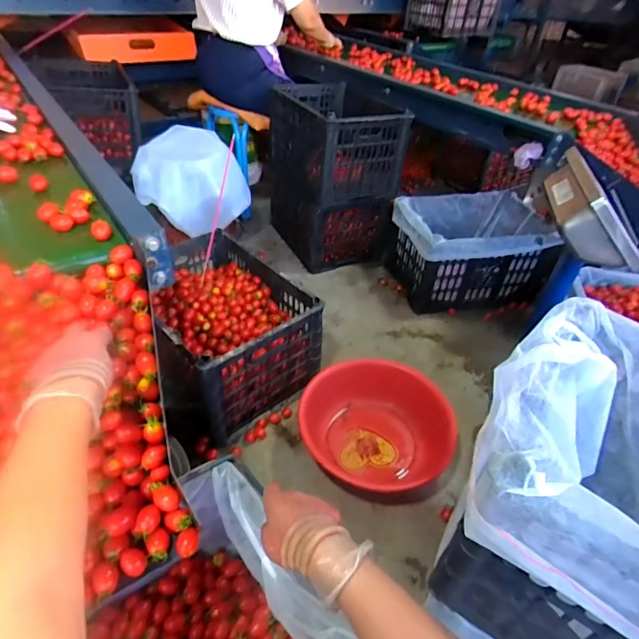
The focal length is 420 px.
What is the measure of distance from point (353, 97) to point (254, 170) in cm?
70.8

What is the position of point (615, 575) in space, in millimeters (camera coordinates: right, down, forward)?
(239, 206, 339)

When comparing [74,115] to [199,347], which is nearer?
[199,347]

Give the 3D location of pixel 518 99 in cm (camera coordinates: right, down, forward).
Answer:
(66.9, -73.8, 141.5)

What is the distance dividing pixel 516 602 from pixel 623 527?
202 mm

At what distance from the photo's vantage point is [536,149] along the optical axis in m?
1.163

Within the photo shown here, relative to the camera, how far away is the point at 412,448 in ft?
3.414

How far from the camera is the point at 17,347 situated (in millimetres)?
539

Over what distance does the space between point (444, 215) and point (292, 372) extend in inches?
35.41

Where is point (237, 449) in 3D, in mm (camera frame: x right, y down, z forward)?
(-200, 315, 1022)

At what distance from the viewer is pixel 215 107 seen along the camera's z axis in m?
1.723

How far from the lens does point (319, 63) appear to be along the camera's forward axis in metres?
1.823

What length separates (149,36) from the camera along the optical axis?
6.140 ft

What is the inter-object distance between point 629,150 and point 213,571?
5.080 ft

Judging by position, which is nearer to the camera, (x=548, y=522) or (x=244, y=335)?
(x=548, y=522)

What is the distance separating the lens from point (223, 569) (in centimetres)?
73.4

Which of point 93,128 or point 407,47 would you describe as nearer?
point 93,128

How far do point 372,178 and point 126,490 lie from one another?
4.130ft

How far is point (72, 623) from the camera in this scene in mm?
277

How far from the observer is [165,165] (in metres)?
1.451

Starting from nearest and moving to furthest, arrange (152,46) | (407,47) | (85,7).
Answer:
1. (85,7)
2. (152,46)
3. (407,47)

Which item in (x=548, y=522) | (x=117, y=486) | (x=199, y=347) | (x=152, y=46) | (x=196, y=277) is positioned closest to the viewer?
(x=548, y=522)

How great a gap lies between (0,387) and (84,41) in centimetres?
186.9
